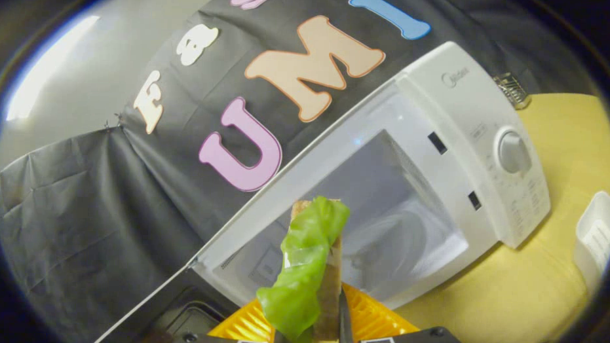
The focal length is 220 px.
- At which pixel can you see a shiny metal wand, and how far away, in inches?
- I can't answer that: there isn't a shiny metal wand in the photo.
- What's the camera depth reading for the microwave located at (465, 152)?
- Around 5.7 inches.
